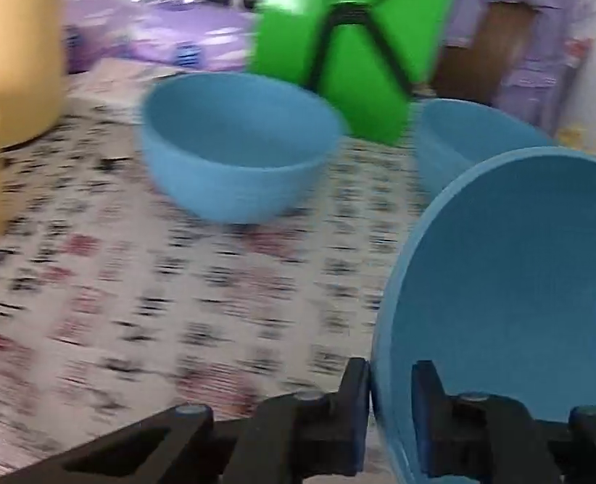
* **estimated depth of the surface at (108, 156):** 44.6 cm
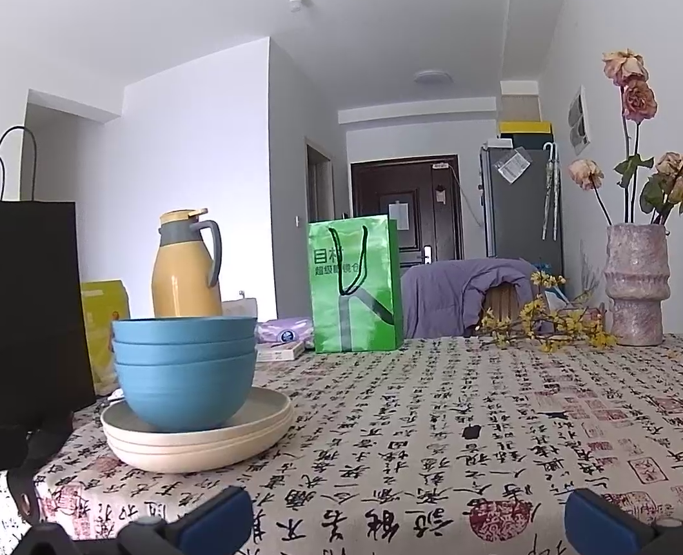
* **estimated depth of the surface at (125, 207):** 371.2 cm
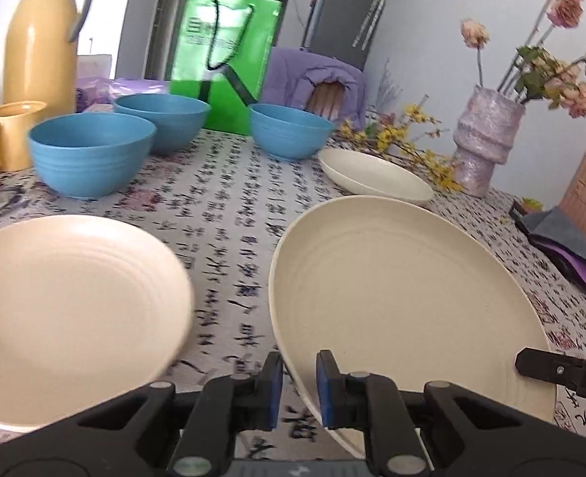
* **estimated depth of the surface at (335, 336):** 19.5 cm
